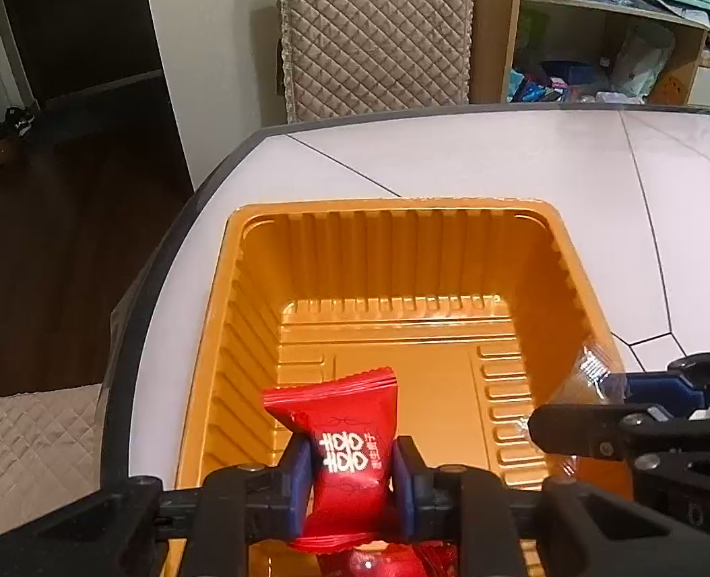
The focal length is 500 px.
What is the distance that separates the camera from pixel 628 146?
51.1 centimetres

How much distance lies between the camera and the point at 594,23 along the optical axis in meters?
1.265

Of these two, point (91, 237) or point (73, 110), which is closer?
point (91, 237)

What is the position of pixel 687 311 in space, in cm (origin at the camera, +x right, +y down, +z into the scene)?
(26.7, 1.4, 33.9)

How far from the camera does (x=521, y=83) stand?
1.051 m

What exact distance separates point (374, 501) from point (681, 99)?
1432 millimetres

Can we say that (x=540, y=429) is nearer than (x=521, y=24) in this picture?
Yes

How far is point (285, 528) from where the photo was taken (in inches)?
3.94

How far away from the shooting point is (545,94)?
1050 mm

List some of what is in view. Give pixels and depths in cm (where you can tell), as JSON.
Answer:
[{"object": "red snack packet", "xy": [343, 443], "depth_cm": 14.4}, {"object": "clear wrapper", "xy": [593, 369]}, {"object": "gold plastic tray", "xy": [394, 221], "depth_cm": 31.7}]

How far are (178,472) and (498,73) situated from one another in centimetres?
105.2

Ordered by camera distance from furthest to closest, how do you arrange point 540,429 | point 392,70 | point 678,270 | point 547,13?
point 547,13 > point 392,70 > point 678,270 > point 540,429

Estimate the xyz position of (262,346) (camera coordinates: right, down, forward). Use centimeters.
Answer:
(-5.6, 3.4, 29.6)

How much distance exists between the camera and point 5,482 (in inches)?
22.10

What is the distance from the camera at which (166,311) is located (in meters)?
0.351

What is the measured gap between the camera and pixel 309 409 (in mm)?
153

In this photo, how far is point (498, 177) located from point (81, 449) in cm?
63.3

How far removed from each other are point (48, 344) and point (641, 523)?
1.517 meters
